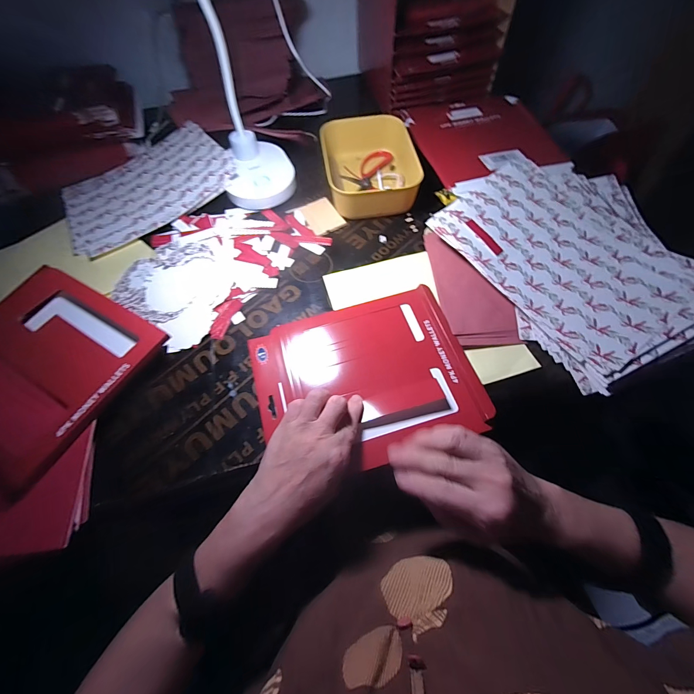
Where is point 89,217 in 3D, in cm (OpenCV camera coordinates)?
(-42.7, -21.5, 54.1)

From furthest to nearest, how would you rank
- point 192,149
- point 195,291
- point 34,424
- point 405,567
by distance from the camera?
point 192,149
point 195,291
point 34,424
point 405,567

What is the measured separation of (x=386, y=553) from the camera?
0.347 metres

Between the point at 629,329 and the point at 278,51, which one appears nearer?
the point at 629,329

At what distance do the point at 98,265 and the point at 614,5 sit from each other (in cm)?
128.5

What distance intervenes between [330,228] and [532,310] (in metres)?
0.310

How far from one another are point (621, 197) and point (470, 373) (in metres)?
0.359

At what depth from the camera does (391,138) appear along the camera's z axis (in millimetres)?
563

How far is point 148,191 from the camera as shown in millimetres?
554

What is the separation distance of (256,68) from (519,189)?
0.516 meters

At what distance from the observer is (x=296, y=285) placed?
1.521 feet

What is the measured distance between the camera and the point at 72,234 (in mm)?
521

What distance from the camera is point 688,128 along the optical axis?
88.1cm

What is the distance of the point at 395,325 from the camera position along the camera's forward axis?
429mm

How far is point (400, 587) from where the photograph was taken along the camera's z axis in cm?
28.1

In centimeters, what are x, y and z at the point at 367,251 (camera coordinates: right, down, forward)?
(3.1, -14.3, 48.9)

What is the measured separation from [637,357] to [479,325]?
0.162 meters

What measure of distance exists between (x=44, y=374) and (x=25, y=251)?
28.4cm

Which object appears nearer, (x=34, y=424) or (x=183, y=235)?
(x=34, y=424)

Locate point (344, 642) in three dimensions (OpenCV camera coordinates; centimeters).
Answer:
(-0.2, 21.7, 24.0)

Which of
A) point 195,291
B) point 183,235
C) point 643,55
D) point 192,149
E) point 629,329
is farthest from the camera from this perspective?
point 643,55

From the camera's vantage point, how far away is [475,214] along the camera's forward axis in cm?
43.9
